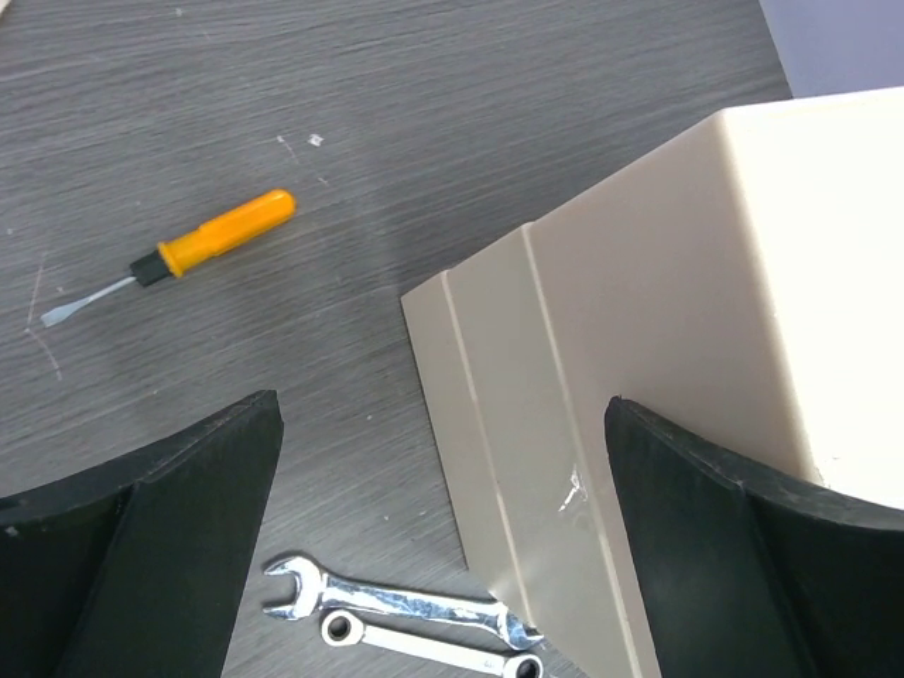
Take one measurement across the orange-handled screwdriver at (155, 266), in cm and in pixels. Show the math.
Physical size ~ 13.3 cm
Endpoints: (43, 320), (294, 201)
Size in pixels = sqrt((294 - 43)**2 + (320 - 201)**2) = 278 px
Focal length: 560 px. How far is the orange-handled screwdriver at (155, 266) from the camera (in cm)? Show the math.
Depth = focal length * physical size / size in pixels = 560 * 13.3 / 278 = 26.8 cm
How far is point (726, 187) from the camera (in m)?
0.107
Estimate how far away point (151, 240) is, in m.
0.285
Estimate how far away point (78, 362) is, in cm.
27.0
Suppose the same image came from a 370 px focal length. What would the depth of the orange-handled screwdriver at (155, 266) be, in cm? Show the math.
Depth = focal length * physical size / size in pixels = 370 * 13.3 / 278 = 17.7 cm
